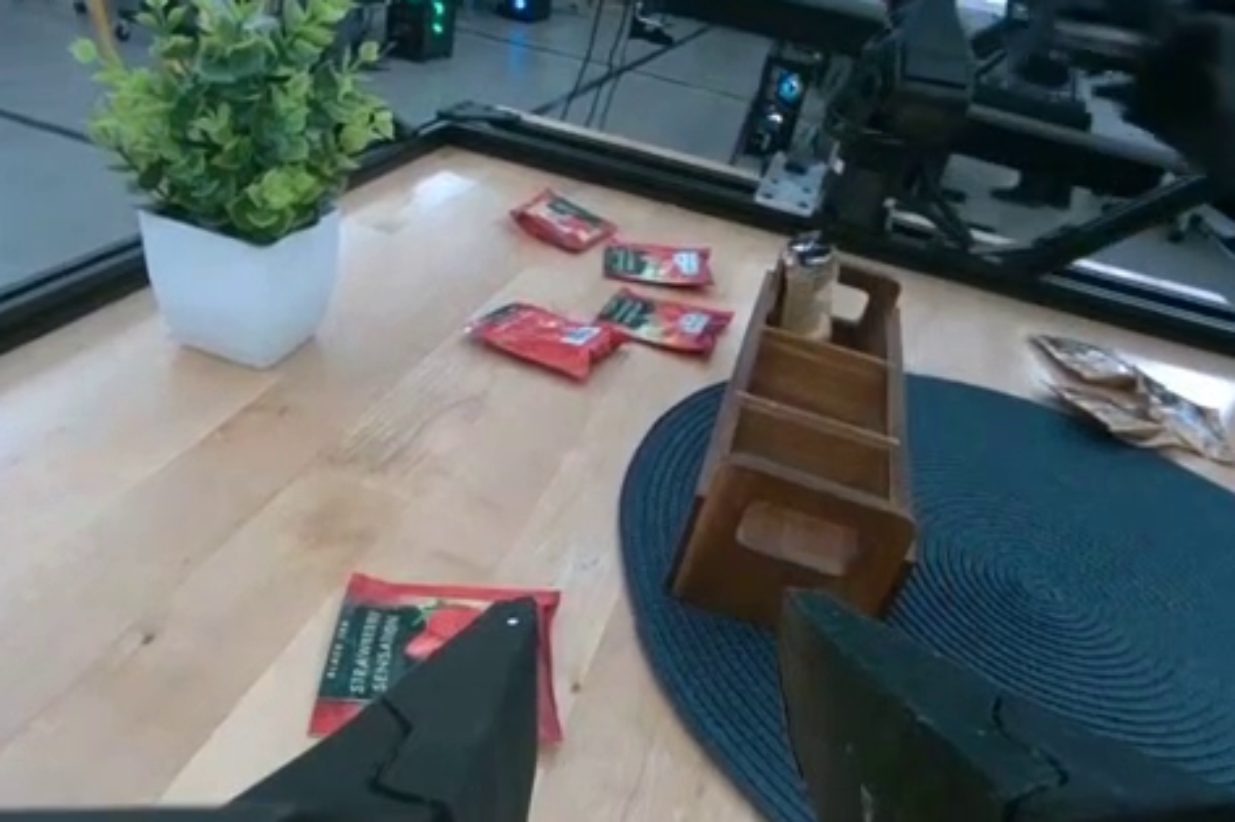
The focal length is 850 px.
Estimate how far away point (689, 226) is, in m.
0.684
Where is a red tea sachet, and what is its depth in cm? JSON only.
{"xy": [676, 325], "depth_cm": 51.8}
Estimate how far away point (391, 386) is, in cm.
41.9
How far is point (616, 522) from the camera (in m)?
0.361
